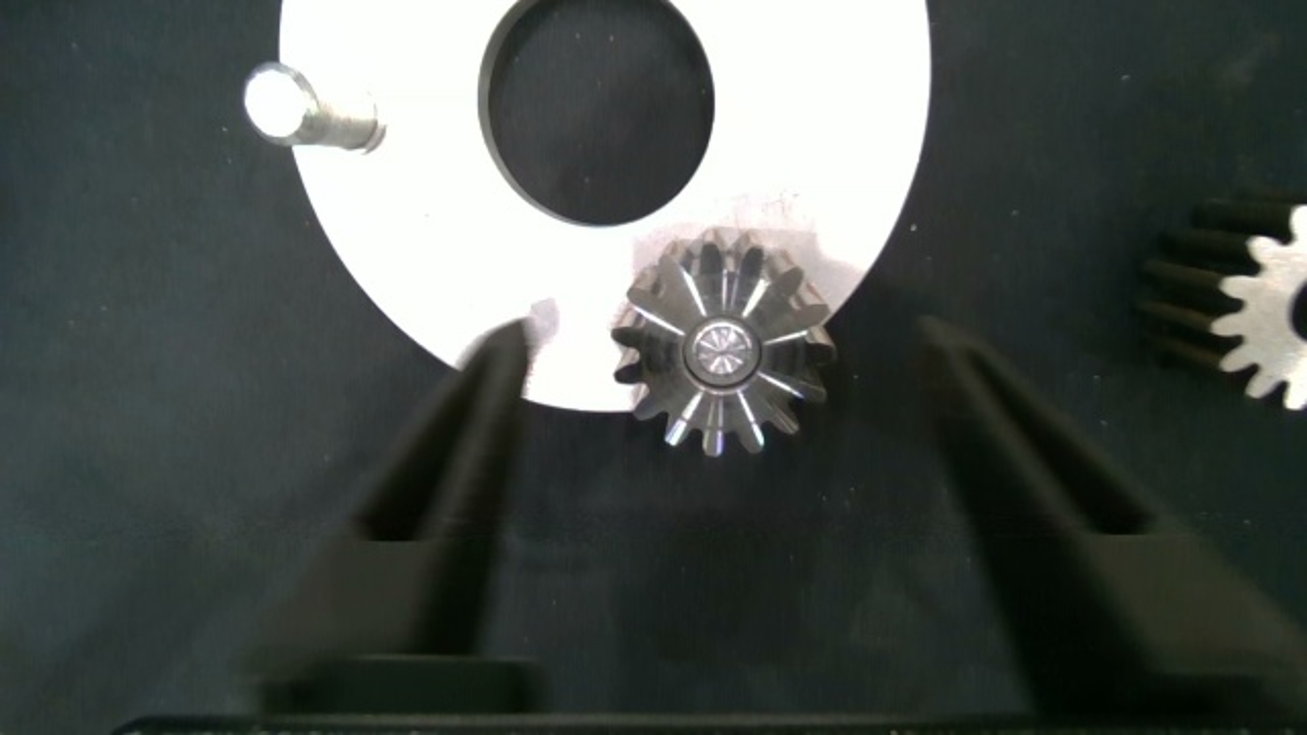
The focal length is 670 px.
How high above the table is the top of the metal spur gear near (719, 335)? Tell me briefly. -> Its top is 0.039 meters up.
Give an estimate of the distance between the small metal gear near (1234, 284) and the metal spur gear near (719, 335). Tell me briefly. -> ~0.100 meters
